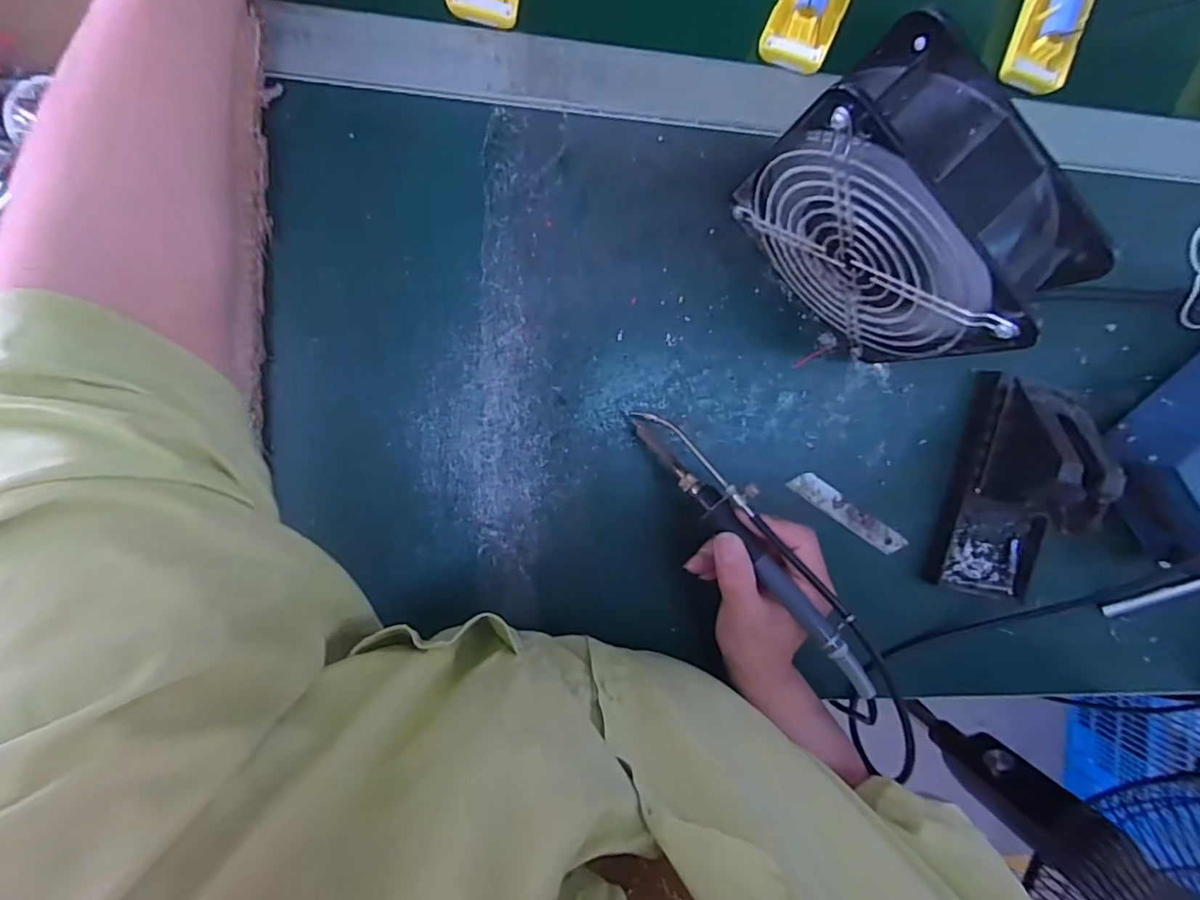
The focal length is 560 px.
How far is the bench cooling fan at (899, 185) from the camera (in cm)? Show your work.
Edge pixels: (812, 103), (1036, 340)
Real span parallel to the image plane ≈ 18.0 cm
Span in the image = √((1036 - 812)² + (340 - 103)²) = 326 px
Depth = focal length × real span / span in the image = 560 × 18.0 / 326 = 30.9 cm
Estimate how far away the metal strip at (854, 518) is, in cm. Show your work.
Edge pixels: (795, 477), (900, 550)
Real span parallel to the image plane ≈ 9.3 cm
Span in the image = √((900 - 795)² + (550 - 477)²) = 128 px
Depth = focal length × real span / span in the image = 560 × 9.3 / 128 = 40.7 cm
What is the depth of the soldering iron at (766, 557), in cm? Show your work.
Edge pixels: (637, 415), (874, 698)
Real span parallel to the image plane ≈ 22.0 cm
Span in the image = √((874 - 637)² + (698 - 415)²) = 369 px
Depth = focal length × real span / span in the image = 560 × 22.0 / 369 = 33.4 cm
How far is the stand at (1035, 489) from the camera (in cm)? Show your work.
Edge pixels: (1061, 391), (1003, 598)
Real span parallel to the image plane ≈ 14.7 cm
Span in the image = √((1061 - 1003)² + (598 - 391)²) = 215 px
Depth = focal length × real span / span in the image = 560 × 14.7 / 215 = 38.3 cm
